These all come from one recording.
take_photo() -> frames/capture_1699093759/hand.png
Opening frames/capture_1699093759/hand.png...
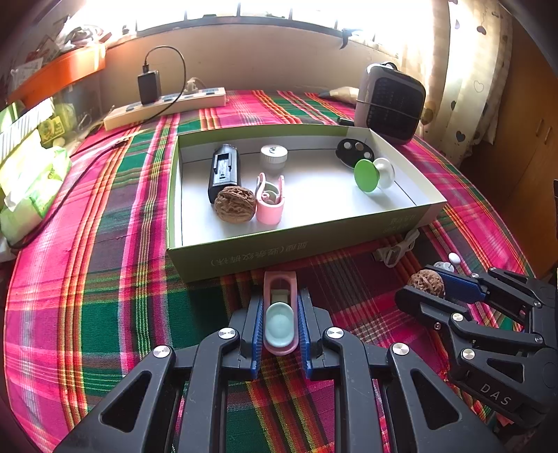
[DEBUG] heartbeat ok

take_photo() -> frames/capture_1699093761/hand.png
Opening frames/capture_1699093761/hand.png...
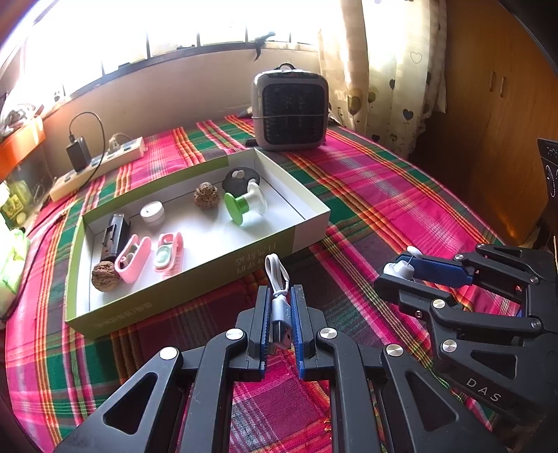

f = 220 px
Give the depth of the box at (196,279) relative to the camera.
Along the camera's viewing axis, the box at (196,279) is 13.9 cm out.
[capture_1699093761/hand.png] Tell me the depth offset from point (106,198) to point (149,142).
Seen from the camera, point (149,142) lies further off than point (106,198) by about 15.1 cm.
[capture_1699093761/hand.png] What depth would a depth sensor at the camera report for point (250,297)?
The depth of point (250,297) is 15.9 cm.
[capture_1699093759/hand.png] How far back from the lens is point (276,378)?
The distance between the lens and point (276,378) is 9.8 cm.
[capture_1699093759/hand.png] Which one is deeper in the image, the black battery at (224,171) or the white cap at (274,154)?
Out of the white cap at (274,154) and the black battery at (224,171), the one further from the camera is the white cap.
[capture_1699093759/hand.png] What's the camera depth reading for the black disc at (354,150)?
The z-distance from the camera to the black disc at (354,150) is 22.5 cm.
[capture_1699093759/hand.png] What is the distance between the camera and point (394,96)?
The camera is separated from point (394,96) by 24.4 cm.
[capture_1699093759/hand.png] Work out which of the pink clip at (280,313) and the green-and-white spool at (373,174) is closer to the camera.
In the comparison between the pink clip at (280,313) and the green-and-white spool at (373,174), the closer to the camera is the pink clip.
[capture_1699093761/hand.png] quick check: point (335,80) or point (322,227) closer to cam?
In the comparison between point (335,80) and point (322,227), the closer to the camera is point (322,227).
